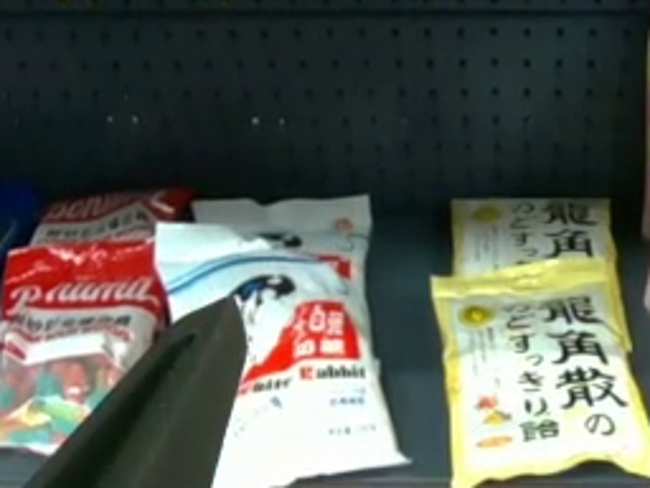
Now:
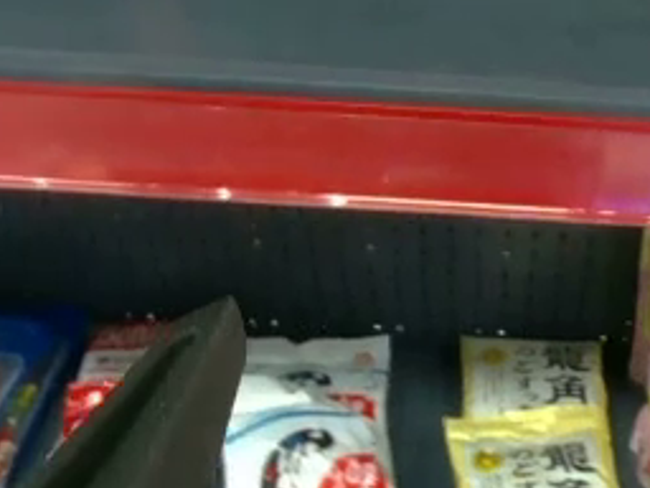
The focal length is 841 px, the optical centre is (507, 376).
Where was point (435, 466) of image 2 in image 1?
[421, 330]
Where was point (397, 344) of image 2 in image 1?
[379, 209]
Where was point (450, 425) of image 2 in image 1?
[437, 284]
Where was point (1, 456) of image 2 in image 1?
out of view
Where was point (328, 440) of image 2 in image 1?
[289, 287]
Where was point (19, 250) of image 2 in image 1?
out of view
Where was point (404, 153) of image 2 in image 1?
out of view
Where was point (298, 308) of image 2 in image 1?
[267, 173]
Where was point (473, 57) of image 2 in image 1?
out of view
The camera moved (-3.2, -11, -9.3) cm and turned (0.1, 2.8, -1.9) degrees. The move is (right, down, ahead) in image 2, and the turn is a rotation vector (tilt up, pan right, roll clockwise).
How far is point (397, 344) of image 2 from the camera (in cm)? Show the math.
Same point in image 1: (379, 209)
Lens distortion: small
Corrected for the turn = (379, 209) rotated by (-0.1, -2.8, 1.9) degrees = (342, 204)
Parallax in y = 204 - 344 = -140 px
Pixels from centre = 204 - 376 = -172 px
Depth = (focal length × move down - pixels from centre × move ahead) / parallax = (841 × (-11) - (-172) × (-9.3)) / (-140) = (-9251 - 1599.6) / (-140) = -10850.6 / (-140) = 77.5 cm
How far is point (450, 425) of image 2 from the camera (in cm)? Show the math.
Same point in image 1: (437, 284)
Lens distortion: small
Corrected for the turn = (437, 284) rotated by (-0.1, -2.8, 1.9) degrees = (399, 282)
Parallax in y = 282 - 425 = -143 px
Pixels from centre = 282 - 376 = -94 px
Depth = (focal length × move down - pixels from centre × move ahead) / parallax = (841 × (-11) - (-94) × (-9.3)) / (-143) = (-9251 - 874.2) / (-143) = -10125.2 / (-143) = 70.8 cm
